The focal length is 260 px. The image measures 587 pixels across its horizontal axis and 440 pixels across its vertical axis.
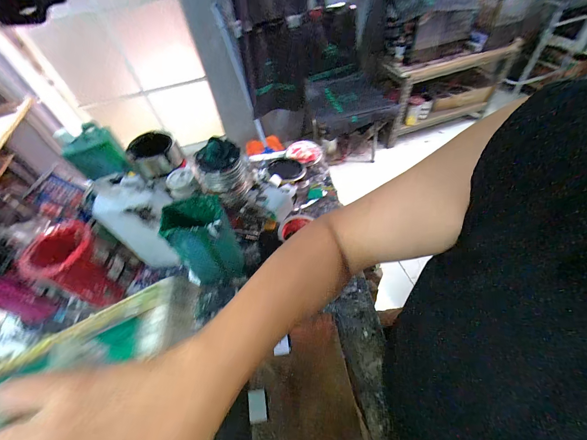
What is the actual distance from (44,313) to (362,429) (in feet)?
2.04

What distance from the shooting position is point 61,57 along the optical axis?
1.45m

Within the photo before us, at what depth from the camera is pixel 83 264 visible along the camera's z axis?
466 millimetres

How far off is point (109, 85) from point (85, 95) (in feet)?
0.54

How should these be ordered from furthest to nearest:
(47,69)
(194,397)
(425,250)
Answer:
1. (47,69)
2. (425,250)
3. (194,397)

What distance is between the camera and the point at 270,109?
5.427ft

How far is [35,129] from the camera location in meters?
1.51

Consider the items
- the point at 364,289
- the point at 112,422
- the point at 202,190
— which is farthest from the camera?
the point at 202,190

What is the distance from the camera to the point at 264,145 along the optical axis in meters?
1.98

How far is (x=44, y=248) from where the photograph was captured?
44.2 cm

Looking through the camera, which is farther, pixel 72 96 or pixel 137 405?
pixel 72 96

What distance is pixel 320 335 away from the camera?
473mm

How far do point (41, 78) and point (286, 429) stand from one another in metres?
2.12

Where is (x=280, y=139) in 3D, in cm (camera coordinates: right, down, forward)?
(-10.4, -63.2, 203.1)

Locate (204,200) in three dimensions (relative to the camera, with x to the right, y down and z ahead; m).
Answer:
(-0.152, -0.034, 0.447)

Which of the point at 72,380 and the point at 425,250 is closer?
the point at 72,380

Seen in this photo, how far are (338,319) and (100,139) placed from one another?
23.82 inches

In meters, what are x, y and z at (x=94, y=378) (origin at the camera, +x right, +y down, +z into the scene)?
(-0.124, 0.099, 0.162)

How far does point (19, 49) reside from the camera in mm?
1347

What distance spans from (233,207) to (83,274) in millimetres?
310

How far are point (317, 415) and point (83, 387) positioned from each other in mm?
366

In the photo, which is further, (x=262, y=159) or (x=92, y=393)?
(x=262, y=159)

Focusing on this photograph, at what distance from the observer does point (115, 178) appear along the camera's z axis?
1.814ft
